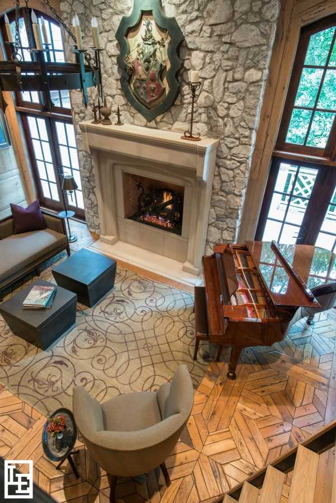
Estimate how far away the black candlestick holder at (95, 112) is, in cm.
383.2
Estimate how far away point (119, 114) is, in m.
3.821
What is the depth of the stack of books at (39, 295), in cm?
315.8
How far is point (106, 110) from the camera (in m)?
3.754
